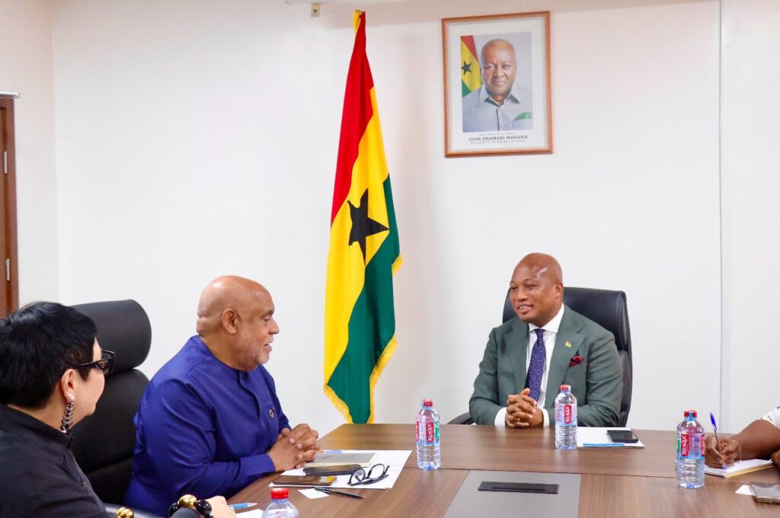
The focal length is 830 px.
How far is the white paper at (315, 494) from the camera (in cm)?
217.4
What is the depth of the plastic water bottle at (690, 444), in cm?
218.2
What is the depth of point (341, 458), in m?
2.498
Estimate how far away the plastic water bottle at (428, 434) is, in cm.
243.6
